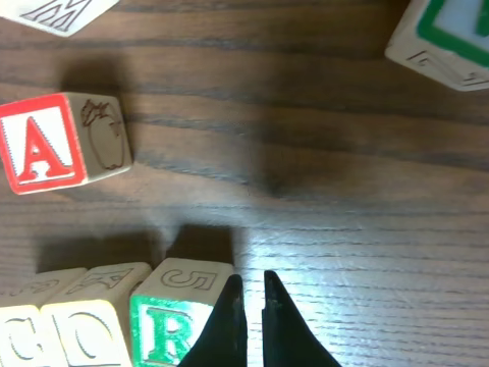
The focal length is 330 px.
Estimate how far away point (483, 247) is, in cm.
11.5
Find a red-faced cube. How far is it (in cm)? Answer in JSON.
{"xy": [60, 136], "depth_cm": 10.3}
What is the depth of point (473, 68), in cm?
8.2
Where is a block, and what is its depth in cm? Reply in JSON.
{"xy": [477, 44], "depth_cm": 7.8}
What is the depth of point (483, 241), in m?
0.115
